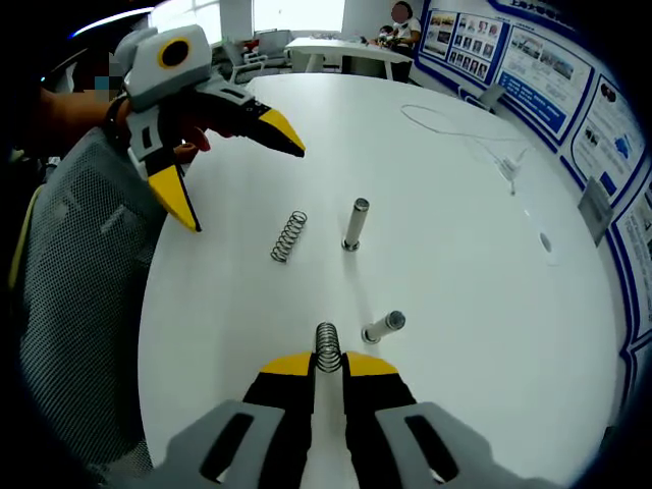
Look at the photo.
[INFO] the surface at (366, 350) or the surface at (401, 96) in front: the surface at (366, 350)
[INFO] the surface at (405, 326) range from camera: 0.17 meters
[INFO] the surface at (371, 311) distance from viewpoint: 0.18 meters
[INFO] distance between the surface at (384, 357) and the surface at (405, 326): 0.03 meters
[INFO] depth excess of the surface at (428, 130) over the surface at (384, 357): 0.20 meters
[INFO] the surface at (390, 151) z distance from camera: 0.30 meters
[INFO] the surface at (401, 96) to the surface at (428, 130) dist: 0.22 meters
